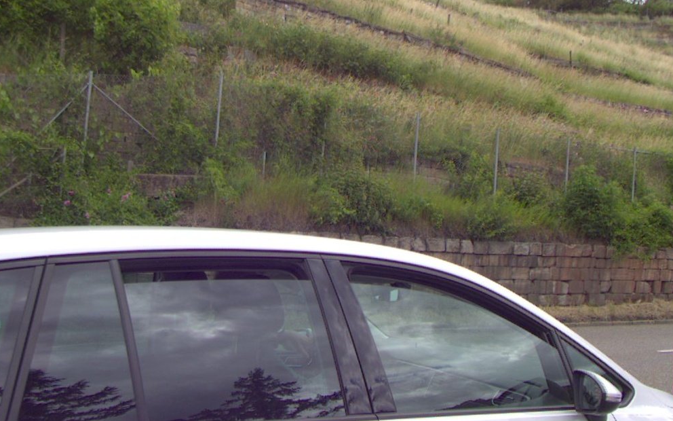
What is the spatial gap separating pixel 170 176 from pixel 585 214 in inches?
409

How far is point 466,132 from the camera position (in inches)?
711

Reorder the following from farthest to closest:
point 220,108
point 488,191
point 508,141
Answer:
point 508,141
point 488,191
point 220,108

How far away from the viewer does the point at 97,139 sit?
12235mm

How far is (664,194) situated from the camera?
67.3 feet

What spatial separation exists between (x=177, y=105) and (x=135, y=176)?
1840mm

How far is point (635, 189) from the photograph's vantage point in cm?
2178

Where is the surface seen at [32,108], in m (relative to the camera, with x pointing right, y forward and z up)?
(-5.33, 11.34, 1.72)

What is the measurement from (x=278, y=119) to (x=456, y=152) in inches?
194

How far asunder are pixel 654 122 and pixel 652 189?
1087cm

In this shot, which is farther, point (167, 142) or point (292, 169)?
point (292, 169)

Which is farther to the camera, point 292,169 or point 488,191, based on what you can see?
point 488,191

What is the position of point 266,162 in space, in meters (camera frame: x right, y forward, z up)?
(-1.47, 13.83, 0.95)

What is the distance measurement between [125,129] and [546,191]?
35.2 ft

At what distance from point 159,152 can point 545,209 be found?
959 cm

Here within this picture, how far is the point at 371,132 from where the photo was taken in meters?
16.5

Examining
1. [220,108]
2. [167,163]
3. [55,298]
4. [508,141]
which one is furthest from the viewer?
[508,141]

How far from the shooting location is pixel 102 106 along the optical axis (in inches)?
478

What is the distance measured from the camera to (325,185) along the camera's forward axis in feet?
44.7

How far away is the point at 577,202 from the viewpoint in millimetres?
17391

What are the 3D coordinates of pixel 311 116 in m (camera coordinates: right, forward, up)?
(-0.58, 14.53, 1.92)

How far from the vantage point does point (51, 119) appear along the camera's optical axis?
37.9 feet
